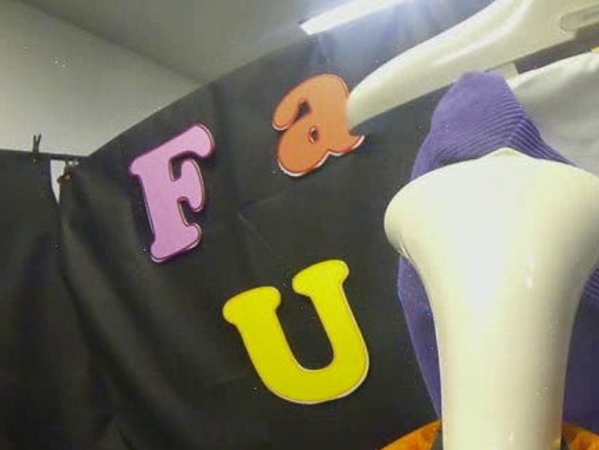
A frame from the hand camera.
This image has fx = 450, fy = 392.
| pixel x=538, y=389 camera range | 3.9in |
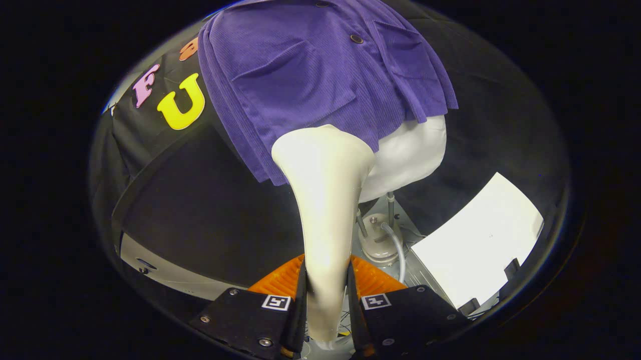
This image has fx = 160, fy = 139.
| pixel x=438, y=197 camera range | 33.9in |
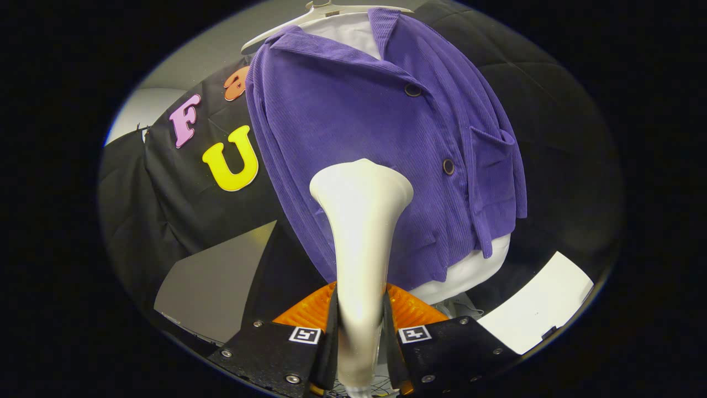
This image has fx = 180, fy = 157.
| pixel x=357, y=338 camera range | 3.6in |
